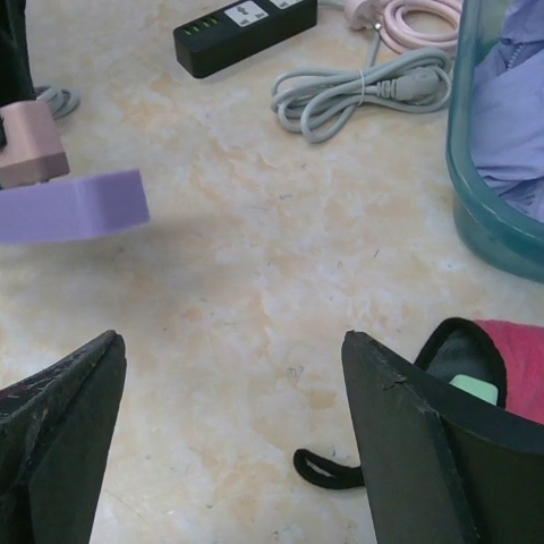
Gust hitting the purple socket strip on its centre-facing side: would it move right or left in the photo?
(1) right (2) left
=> (2) left
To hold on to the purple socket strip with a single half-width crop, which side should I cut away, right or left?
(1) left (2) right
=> (2) right
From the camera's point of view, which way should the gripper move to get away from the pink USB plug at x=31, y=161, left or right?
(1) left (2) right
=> (2) right
